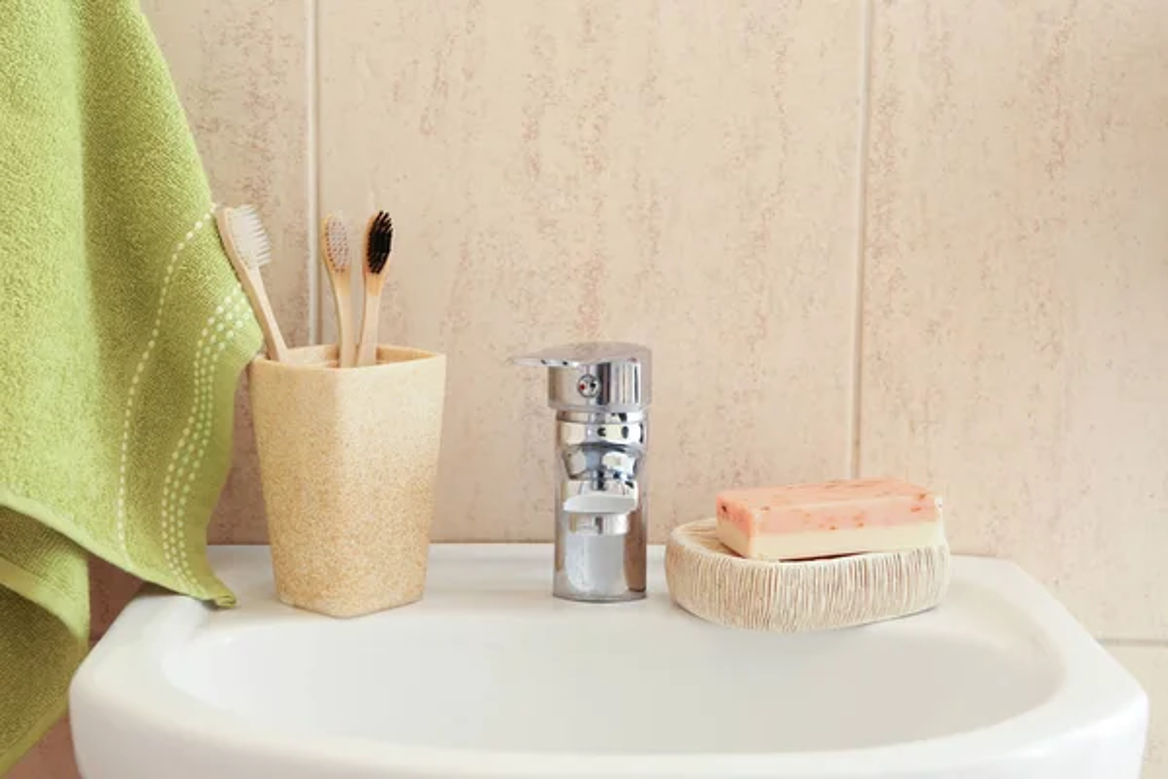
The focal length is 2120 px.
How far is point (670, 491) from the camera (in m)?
1.024
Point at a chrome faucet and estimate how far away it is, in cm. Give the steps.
Pixel: (598, 466)
Edges: (596, 343), (602, 602)
Apparent span = √((602 - 596)² + (602 - 343)²) = 259 px
True span ≈ 11.4 cm
Distance from the camera = focal length · true span / apparent span = 2120 · 11.4 / 259 = 93.3 cm
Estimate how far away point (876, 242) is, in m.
1.004
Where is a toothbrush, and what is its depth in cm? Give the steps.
Pixel: (374, 285)
Edges: (365, 365), (382, 211)
Apparent span = √((382 - 365)² + (365 - 211)²) = 155 px
True span ≈ 6.9 cm
Distance from the camera = focal length · true span / apparent span = 2120 · 6.9 / 155 = 94.4 cm
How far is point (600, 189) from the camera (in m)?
1.005
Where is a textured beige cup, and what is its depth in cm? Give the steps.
Pixel: (349, 476)
Edges: (335, 347), (349, 616)
Apparent span = √((349 - 335)² + (616 - 347)²) = 269 px
True span ≈ 11.7 cm
Distance from the camera = focal length · true span / apparent span = 2120 · 11.7 / 269 = 92.2 cm
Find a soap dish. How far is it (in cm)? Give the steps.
Pixel: (799, 585)
Edges: (666, 579), (947, 589)
Apparent span = √((947 - 666)² + (589 - 579)²) = 281 px
True span ≈ 12.0 cm
Distance from the camera = focal length · true span / apparent span = 2120 · 12.0 / 281 = 90.5 cm
